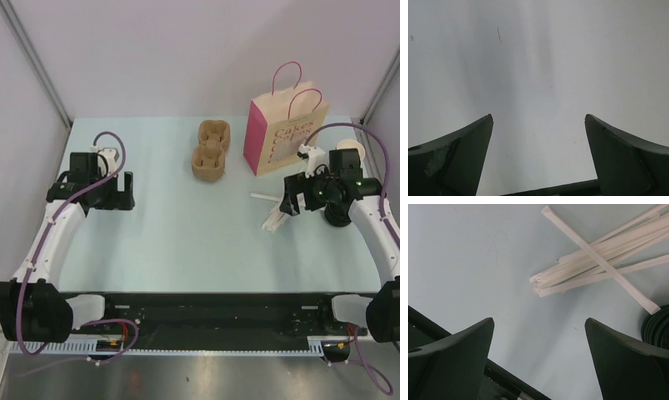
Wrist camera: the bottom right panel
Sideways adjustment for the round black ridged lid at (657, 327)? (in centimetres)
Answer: That's 16 cm right.
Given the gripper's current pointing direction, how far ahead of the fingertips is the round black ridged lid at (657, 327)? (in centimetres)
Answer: 3 cm.
